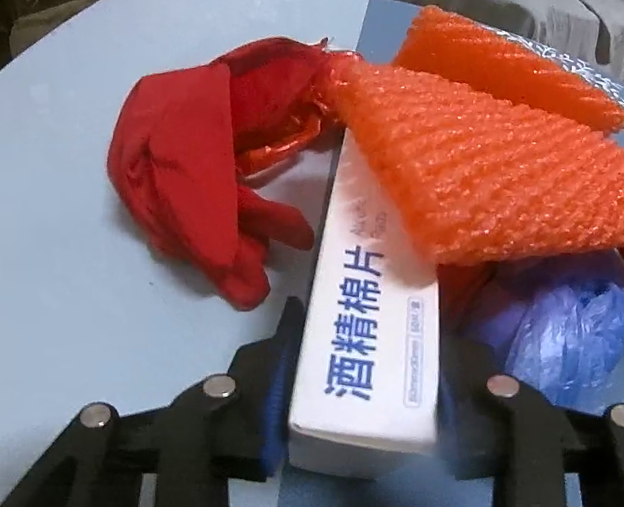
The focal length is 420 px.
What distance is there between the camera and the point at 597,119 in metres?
0.154

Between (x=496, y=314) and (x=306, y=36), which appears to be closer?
(x=496, y=314)

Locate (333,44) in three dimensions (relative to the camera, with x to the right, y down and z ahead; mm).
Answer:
(13, -155, 283)

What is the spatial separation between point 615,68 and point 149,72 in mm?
1320

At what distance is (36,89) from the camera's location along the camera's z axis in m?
0.230

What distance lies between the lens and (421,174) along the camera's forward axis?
0.097 m

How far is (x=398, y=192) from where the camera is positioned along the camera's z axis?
0.099 meters

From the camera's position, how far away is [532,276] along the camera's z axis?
132 millimetres

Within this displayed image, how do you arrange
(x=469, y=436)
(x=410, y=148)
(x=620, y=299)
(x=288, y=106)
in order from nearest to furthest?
1. (x=469, y=436)
2. (x=410, y=148)
3. (x=620, y=299)
4. (x=288, y=106)

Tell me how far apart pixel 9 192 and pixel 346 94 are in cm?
18.0

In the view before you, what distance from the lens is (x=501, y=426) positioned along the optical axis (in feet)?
0.231

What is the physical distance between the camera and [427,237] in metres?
0.093

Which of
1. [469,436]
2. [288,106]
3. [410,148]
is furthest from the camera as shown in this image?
[288,106]

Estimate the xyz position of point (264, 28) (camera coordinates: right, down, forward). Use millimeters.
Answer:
(-41, -175, 293)

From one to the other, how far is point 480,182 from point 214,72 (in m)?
0.132

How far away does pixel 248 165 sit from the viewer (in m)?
0.182

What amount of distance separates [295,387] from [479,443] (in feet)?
0.126

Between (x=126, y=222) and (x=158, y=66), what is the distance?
138mm

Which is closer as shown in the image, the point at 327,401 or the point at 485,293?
the point at 327,401

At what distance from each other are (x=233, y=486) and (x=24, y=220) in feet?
0.494

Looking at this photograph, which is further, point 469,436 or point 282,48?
point 282,48

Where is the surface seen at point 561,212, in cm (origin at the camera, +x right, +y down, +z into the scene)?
(7.0, -1.0, 10.3)

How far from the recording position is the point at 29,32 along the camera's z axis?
128.5 centimetres
